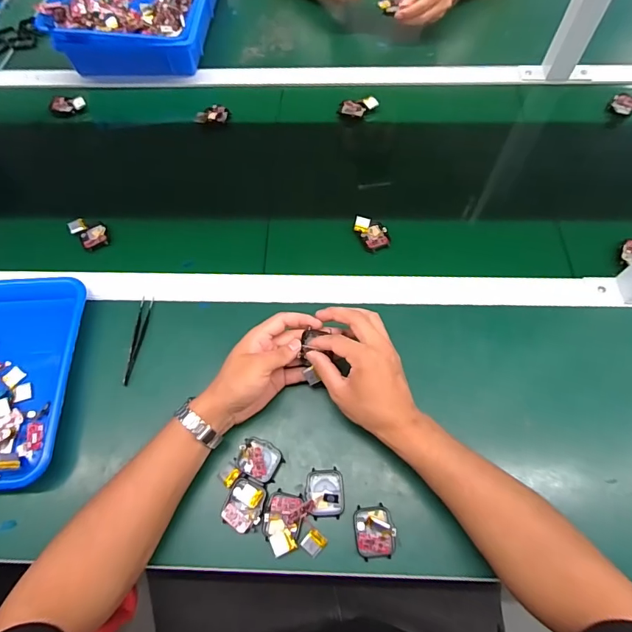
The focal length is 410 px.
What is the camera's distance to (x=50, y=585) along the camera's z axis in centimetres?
34.2

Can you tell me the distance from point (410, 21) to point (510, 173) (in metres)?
0.343

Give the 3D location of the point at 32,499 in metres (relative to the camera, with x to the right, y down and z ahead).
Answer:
(-0.300, 0.194, 0.438)

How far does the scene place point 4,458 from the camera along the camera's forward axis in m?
0.446

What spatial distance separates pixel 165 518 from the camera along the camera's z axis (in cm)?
39.6

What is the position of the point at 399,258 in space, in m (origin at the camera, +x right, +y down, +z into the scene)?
(0.124, -0.086, 0.612)

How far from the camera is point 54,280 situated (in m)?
0.508

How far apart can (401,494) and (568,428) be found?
203 mm

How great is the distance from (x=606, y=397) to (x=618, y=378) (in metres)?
0.027

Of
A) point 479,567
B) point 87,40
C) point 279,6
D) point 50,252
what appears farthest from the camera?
point 279,6

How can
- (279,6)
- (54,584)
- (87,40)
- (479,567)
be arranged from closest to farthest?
(54,584), (479,567), (87,40), (279,6)

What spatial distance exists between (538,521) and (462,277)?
0.326 metres

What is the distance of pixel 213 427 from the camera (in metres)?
0.417

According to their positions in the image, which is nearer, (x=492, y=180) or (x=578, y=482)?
(x=578, y=482)

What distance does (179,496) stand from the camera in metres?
0.408

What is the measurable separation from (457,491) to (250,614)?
0.339 meters

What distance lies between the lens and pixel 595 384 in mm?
477

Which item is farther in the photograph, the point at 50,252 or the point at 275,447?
the point at 50,252

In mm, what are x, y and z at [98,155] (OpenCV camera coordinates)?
(-525, -388, 998)

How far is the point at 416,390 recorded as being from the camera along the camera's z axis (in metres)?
0.487

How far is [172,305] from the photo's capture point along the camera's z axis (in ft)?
1.732

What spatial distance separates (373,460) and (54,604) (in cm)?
30.4
